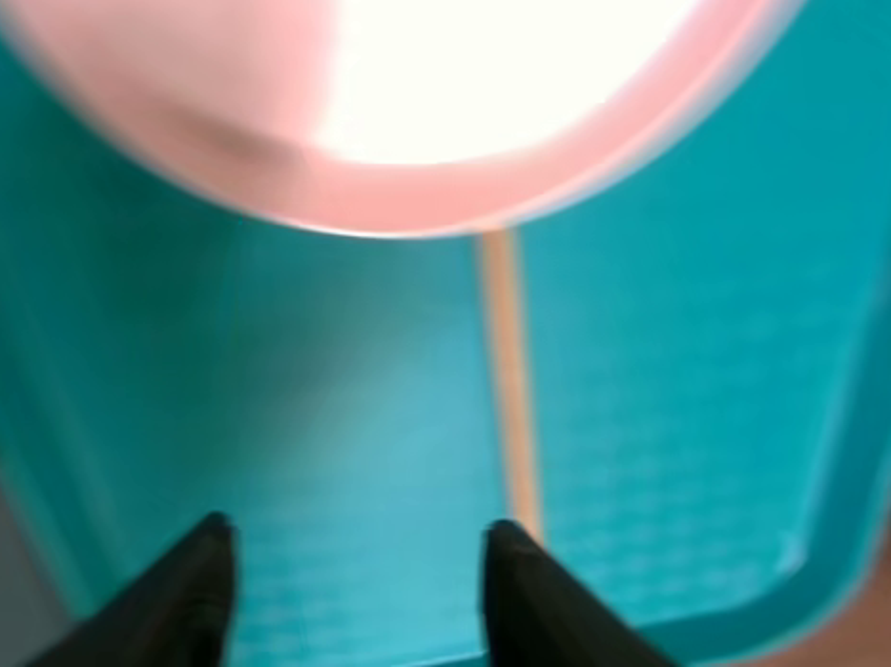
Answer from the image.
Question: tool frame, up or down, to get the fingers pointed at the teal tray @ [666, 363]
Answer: down

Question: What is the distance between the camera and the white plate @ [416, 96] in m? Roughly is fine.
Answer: 0.16

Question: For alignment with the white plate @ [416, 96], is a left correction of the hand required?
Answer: no

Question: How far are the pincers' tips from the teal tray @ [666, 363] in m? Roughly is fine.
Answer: 0.16

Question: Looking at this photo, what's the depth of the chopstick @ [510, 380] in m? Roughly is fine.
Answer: 0.21

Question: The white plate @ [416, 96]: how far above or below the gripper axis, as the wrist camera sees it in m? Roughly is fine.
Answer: up 0.06

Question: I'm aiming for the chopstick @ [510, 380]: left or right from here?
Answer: right

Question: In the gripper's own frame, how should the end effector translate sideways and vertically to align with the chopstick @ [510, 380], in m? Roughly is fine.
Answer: right 0.05, then down 0.04

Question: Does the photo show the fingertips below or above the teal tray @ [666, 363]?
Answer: below

